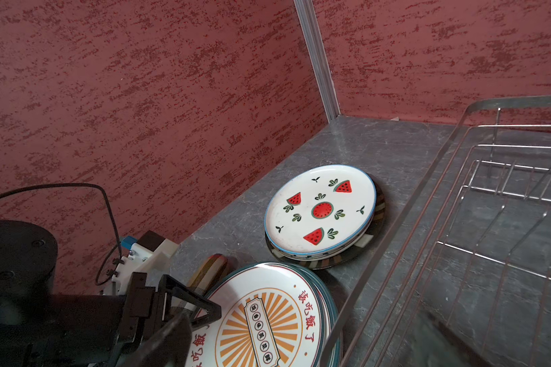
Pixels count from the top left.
### How far forward of the tool tip is the dish rack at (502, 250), along the tool axis? A rough figure will do. Answer in a sentence.
The approach depth from the fingertips to the dish rack is about 16 cm.

### Does the dish rack appear on the right-hand side relative to the gripper?
Yes

